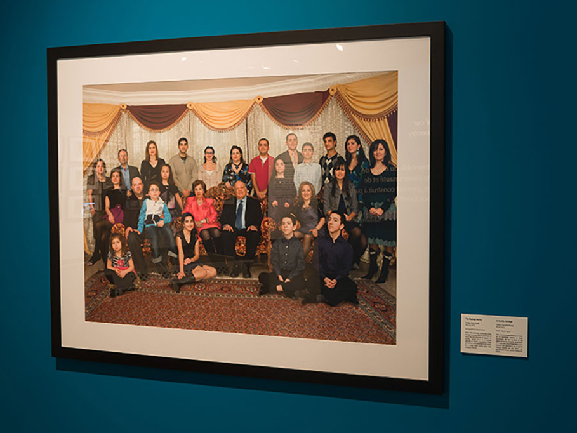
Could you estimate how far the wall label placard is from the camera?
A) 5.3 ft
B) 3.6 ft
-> A) 5.3 ft
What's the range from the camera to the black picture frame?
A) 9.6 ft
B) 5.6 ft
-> B) 5.6 ft
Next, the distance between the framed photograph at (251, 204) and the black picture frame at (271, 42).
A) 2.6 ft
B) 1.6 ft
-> B) 1.6 ft
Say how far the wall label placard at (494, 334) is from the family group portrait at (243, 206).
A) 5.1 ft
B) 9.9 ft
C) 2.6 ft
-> C) 2.6 ft
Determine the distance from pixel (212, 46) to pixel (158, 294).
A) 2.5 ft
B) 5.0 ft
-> A) 2.5 ft
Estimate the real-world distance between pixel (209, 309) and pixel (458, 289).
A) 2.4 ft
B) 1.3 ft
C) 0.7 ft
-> A) 2.4 ft
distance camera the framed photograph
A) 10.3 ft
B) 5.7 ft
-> B) 5.7 ft
